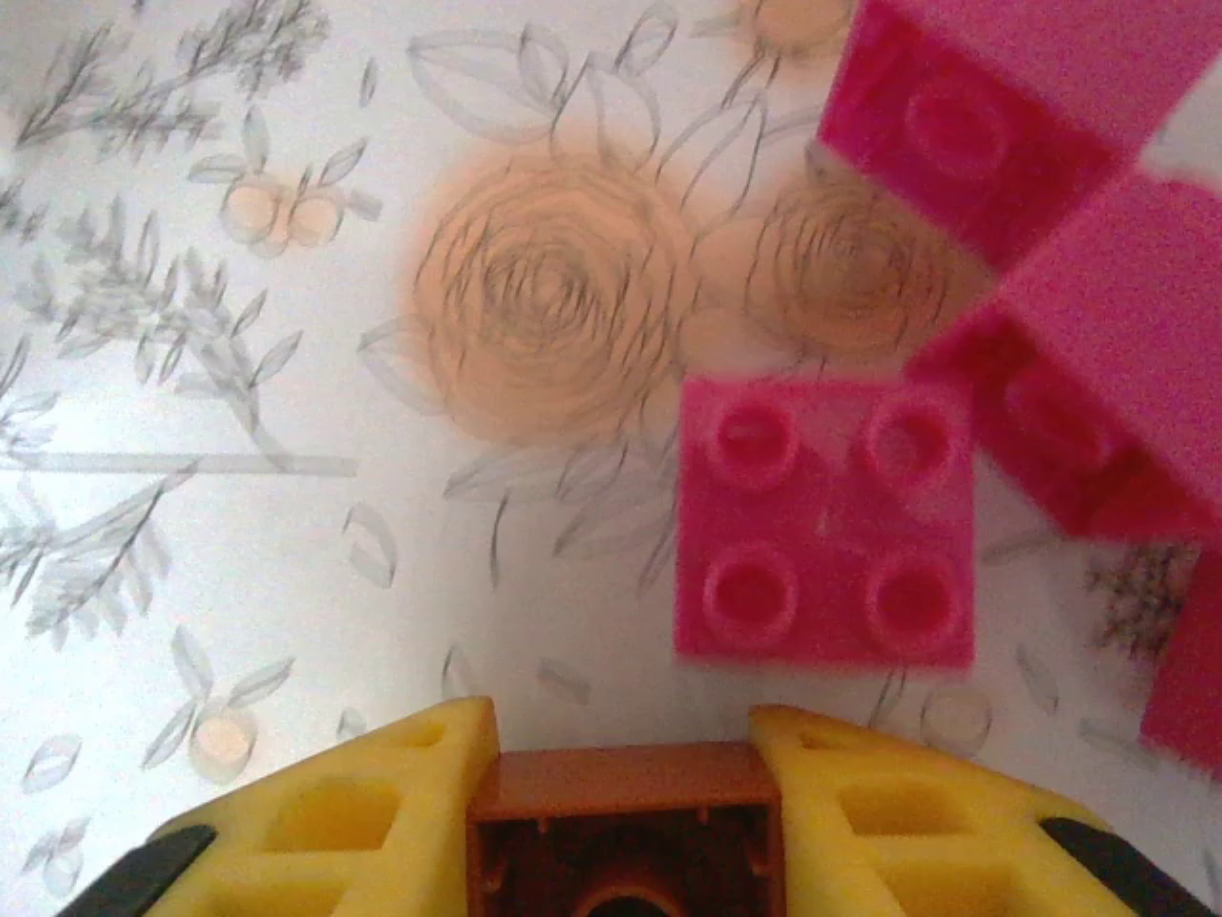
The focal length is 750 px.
[request] In the camera image, which way does the gripper travel when it goes straight from the pink lego at pixel <825, 491> over to the brown lego at pixel <638, 830>: right or left?
1) right
2) left
[reply] 2
[request] If a loop walks image rows from top to bottom, which of the pink lego at pixel <825, 491> or the brown lego at pixel <638, 830> does it hit first?
1) the brown lego
2) the pink lego
[reply] 2
[request] After releasing the brown lego at pixel <638, 830>, which way in the camera image should the wrist move to get to the pink lego at pixel <825, 491>, right or left?
1) right
2) left
[reply] 1
